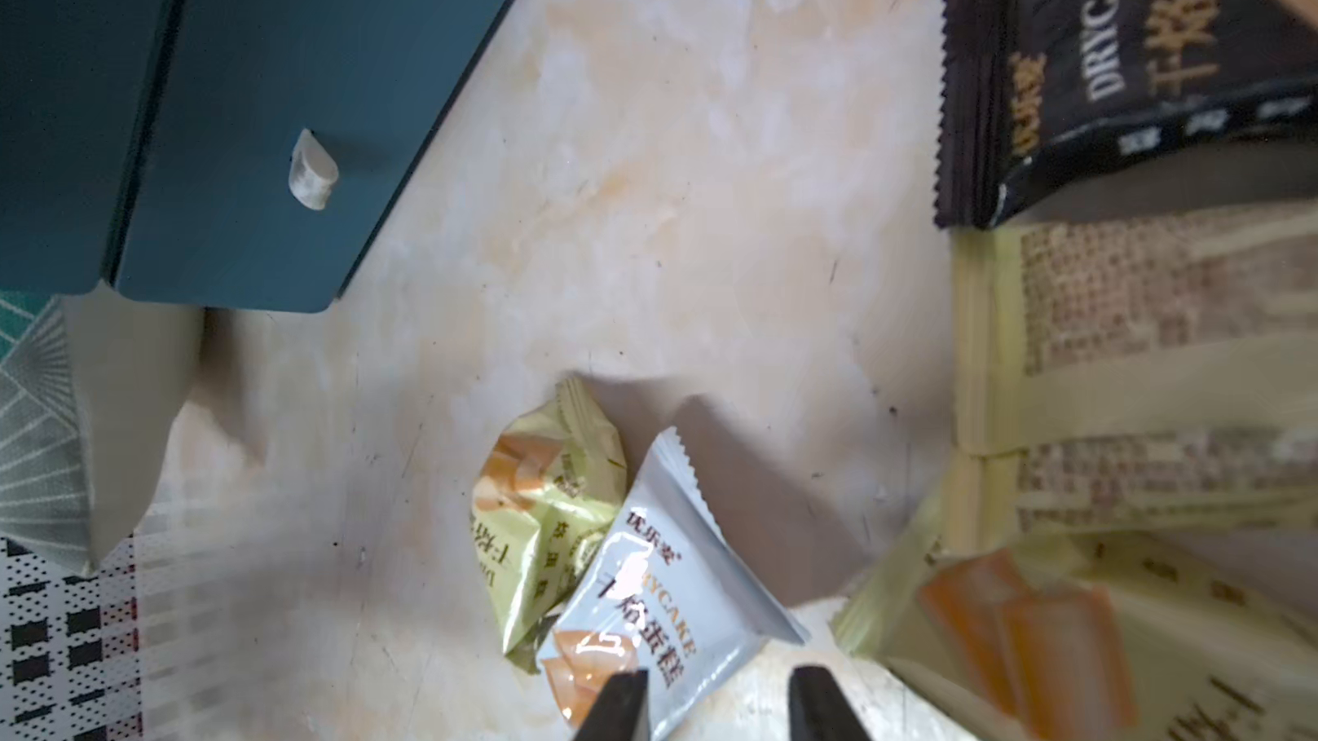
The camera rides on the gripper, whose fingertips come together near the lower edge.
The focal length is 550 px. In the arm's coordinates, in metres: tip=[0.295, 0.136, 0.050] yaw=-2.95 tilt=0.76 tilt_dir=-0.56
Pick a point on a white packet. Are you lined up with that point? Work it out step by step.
White packet: pixel (671, 608)
Going straight down, the gripper lands at: (797, 651)
Gap right in the image ≈ -0.026 m
Gap up in the image ≈ 0.007 m
Image right, in the arm's axes = (cos(yaw), sin(yaw)) = (cos(-2.95), sin(-2.95)) = (-0.982, -0.190)
Image up, in the arm's axes = (-sin(yaw), cos(yaw)) = (0.190, -0.982)
Move = gap right × image right + gap up × image up = -0.026 × (-0.982, -0.190) + 0.007 × (0.190, -0.982) = (0.027, -0.002) m
New position = tip + move = (0.295, 0.136) + (0.027, -0.002) = (0.322, 0.134) m
Length of the move = √(0.027² + (-0.002)²) = 0.027 m
Lined up (within 0.02 m)? 0.027 ≥ 0.02, so no
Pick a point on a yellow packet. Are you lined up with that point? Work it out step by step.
Yellow packet: pixel (1231, 738)
Going straight down, the gripper lands at: (797, 651)
Gap right in the image ≈ 0.070 m
Gap up in the image ≈ 0.007 m, ignoring height (the point only appears below the landing spot because of the viewpoint)
Image right, in the arm's axes = (cos(yaw), sin(yaw)) = (cos(-2.95), sin(-2.95)) = (-0.982, -0.190)
Image up, in the arm's axes = (-sin(yaw), cos(yaw)) = (0.190, -0.982)
Move = gap right × image right + gap up × image up = 0.070 × (-0.982, -0.190) + 0.007 × (0.190, -0.982) = (-0.067, -0.020) m
New position = tip + move = (0.295, 0.136) + (-0.067, -0.020) = (0.228, 0.116) m
Length of the move = √((-0.067)² + (-0.020)²) = 0.070 m
Lined up (within 0.02 m)? 0.070 ≥ 0.02, so no
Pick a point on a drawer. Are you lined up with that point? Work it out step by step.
Drawer: pixel (334, 28)
Going straight down, the gripper lands at: (797, 651)
Gap right in the image ≈ -0.138 m
Gap up in the image ≈ 0.160 m
Image right, in the arm's axes = (cos(yaw), sin(yaw)) = (cos(-2.95), sin(-2.95)) = (-0.982, -0.190)
Image up, in the arm's axes = (-sin(yaw), cos(yaw)) = (0.190, -0.982)
Move = gap right × image right + gap up × image up = -0.138 × (-0.982, -0.190) + 0.160 × (0.190, -0.982) = (0.166, -0.131) m
New position = tip + move = (0.295, 0.136) + (0.166, -0.131) = (0.461, 0.005) m
Length of the move = √(0.166² + (-0.131)²) = 0.211 m
Lined up (within 0.02 m)? 0.211 ≥ 0.02, so no
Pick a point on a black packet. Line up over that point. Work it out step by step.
Black packet: pixel (1192, 65)
Going straight down, the gripper lands at: (797, 651)
Gap right in the image ≈ 0.066 m
Gap up in the image ≈ 0.094 m
Image right, in the arm's axes = (cos(yaw), sin(yaw)) = (cos(-2.95), sin(-2.95)) = (-0.982, -0.190)
Image up, in the arm's axes = (-sin(yaw), cos(yaw)) = (0.190, -0.982)
Move = gap right × image right + gap up × image up = 0.066 × (-0.982, -0.190) + 0.094 × (0.190, -0.982) = (-0.047, -0.105) m
New position = tip + move = (0.295, 0.136) + (-0.047, -0.105) = (0.248, 0.031) m
Length of the move = √((-0.047)² + (-0.105)²) = 0.115 m
Already lined up (within 0.02 m)? 0.115 ≥ 0.02, so no
